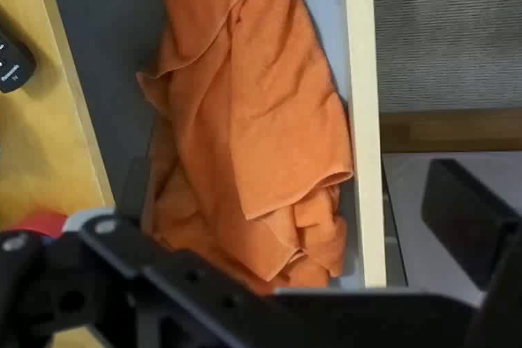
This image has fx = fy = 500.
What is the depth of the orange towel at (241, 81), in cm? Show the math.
Physical size: about 26.1 cm
Endpoints: (141, 86), (331, 78)
Apparent size = sqrt((331 - 141)^2 + (86 - 78)^2) = 190 px
Distance = focal length * physical size / apparent size = 500 * 26.1 / 190 = 68.7 cm
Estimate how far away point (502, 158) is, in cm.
119.7
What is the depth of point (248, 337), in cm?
7.4
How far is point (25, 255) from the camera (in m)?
0.103
